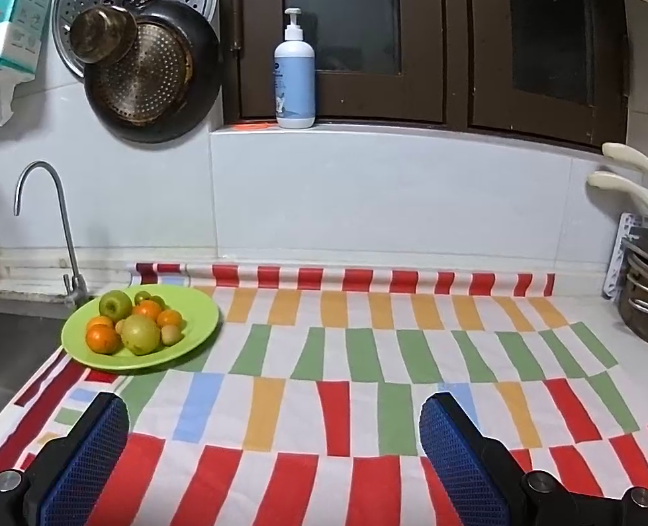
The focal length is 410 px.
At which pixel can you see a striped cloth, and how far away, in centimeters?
(335, 454), 34.2 centimeters

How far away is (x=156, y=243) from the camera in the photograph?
0.650 metres

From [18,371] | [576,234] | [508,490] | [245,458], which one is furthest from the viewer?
[576,234]

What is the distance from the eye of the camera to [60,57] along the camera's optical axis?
0.514 meters

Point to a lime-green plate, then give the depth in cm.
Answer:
[202,324], 51.7 cm

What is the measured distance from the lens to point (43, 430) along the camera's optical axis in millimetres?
320

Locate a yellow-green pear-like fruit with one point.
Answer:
[141,333]

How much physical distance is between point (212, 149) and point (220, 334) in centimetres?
28.1

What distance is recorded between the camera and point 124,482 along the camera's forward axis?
0.934ft

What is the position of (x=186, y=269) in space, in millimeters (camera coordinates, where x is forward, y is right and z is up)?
(638, -223, -10)

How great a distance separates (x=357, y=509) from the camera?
0.936 ft

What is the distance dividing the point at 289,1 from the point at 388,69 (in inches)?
7.77

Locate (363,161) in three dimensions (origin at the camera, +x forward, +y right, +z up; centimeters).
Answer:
(59.8, 6.1, 15.2)

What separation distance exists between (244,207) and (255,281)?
120 mm

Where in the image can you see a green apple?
(114, 304)

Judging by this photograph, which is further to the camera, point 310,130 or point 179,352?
point 310,130

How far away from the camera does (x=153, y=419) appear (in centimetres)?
36.4

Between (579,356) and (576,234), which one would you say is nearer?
(579,356)

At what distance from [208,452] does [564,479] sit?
1.115 ft

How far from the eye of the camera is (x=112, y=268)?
65.0 centimetres

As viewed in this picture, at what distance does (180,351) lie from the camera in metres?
0.447
